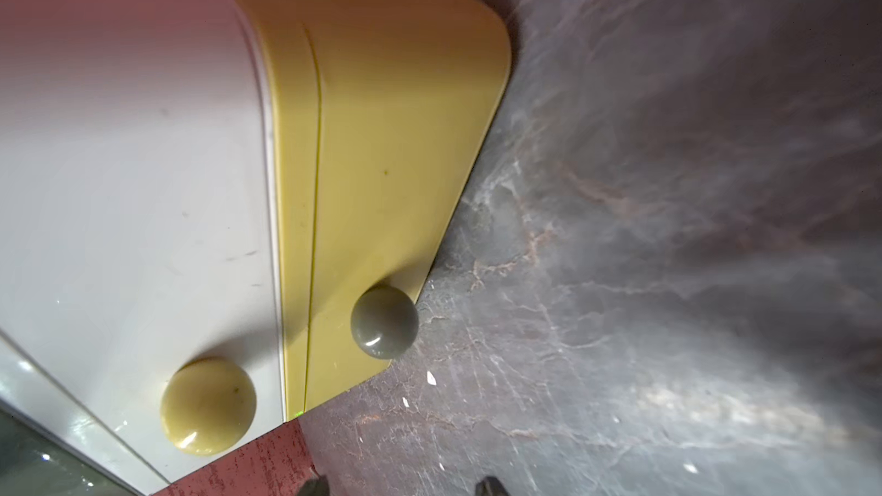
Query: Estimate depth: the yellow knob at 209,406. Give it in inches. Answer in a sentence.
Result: Measured from the camera, the yellow knob at 209,406 is 4.4 in away.
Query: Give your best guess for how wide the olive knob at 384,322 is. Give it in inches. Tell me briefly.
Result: For the olive knob at 384,322, the width is 1.1 in.
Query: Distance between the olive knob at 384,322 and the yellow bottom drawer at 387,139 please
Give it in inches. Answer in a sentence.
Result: The vector from the olive knob at 384,322 to the yellow bottom drawer has a length of 2.7 in.
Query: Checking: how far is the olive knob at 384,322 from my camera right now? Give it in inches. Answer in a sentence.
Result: In this image, the depth of the olive knob at 384,322 is roughly 5.7 in.
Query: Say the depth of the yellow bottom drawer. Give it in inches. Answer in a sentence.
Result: The z-distance from the camera to the yellow bottom drawer is 3.8 in.
